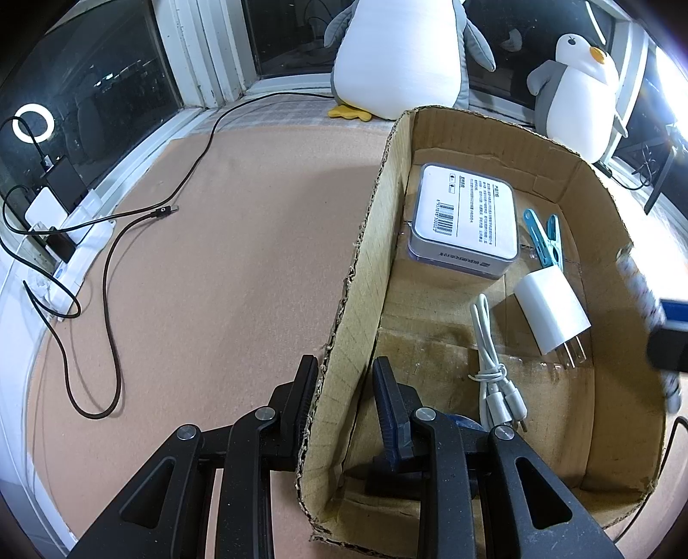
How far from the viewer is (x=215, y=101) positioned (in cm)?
35.8

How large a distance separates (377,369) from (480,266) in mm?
92

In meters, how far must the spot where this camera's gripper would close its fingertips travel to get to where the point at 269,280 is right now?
0.08

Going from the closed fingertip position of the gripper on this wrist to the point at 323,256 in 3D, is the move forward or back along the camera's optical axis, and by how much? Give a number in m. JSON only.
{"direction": "forward", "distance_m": 0.044}

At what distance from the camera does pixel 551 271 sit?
5.05 inches

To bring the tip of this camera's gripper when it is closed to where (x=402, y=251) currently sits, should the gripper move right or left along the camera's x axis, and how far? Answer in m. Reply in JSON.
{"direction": "right", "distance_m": 0.038}

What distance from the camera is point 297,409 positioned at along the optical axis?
0.265 feet

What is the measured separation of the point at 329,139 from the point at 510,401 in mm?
285

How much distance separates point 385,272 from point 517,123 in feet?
1.30

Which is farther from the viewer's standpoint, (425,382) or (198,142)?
(198,142)

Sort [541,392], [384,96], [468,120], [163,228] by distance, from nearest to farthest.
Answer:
[541,392] < [468,120] < [163,228] < [384,96]

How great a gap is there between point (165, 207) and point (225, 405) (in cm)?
20.4

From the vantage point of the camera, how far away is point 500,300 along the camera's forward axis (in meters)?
0.15

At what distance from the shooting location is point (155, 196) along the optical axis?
0.24 meters

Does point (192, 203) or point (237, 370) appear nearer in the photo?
point (237, 370)

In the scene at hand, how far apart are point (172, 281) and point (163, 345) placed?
0.173 feet

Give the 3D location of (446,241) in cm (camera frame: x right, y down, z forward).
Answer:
(5.7, -3.0, 14.1)

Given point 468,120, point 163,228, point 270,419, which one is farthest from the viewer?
point 163,228

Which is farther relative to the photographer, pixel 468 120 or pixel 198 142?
pixel 198 142

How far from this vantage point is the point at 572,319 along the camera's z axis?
4.38 inches

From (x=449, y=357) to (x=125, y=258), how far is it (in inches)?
11.36

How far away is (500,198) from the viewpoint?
14.8cm

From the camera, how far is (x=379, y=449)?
0.11 meters

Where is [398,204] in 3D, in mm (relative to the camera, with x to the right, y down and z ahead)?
(36, -59, 169)

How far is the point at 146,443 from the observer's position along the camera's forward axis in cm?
11.5

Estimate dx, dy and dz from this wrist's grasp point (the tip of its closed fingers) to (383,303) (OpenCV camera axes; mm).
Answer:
(22, -29, 20)

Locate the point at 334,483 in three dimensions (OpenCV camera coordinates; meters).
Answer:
(-0.005, 0.082, 0.092)
